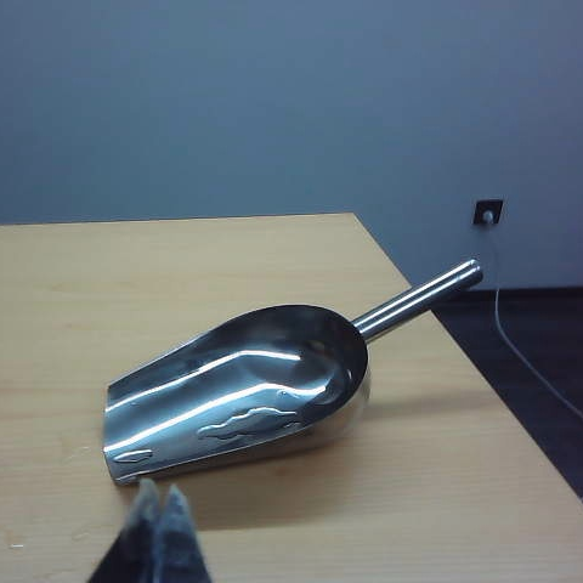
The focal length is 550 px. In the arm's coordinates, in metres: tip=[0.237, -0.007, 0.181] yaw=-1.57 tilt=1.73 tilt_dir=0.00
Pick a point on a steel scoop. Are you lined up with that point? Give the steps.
Steel scoop: pixel (244, 386)
Going straight down, the gripper lands: below the image
Gap right in the image ≈ 0.019 m
Gap up in the image ≈ 0.232 m
Image right, in the arm's axes = (cos(yaw), sin(yaw)) = (cos(-1.57), sin(-1.57)) = (0.001, -1.000)
Image up, in the arm's axes = (-sin(yaw), cos(yaw)) = (1.000, 0.001)
Move = gap right × image right + gap up × image up = 0.019 × (0.001, -1.000) + 0.232 × (1.000, 0.001) = (0.232, -0.019) m
Target = tip + move = (0.237, -0.007) + (0.232, -0.019) = (0.469, -0.026) m
Distance to move = √(0.232² + (-0.019)²) = 0.233 m
Lined up (within 0.02 m)? 0.233 ≥ 0.02, so no
